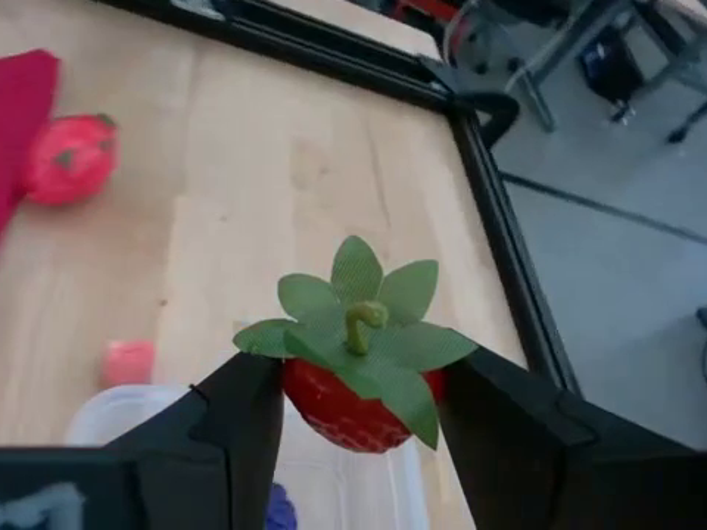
Which object lies further away from the lens, the strawberry at 346,401 or pixel 616,301? Answer: pixel 616,301
What distance is there between the strawberry at 346,401 and pixel 315,177? Measure in m. Just the number. Answer: 0.354
What's the distance to pixel 584,30 from the camera position? Measure in m. Just the number. Answer: 2.703
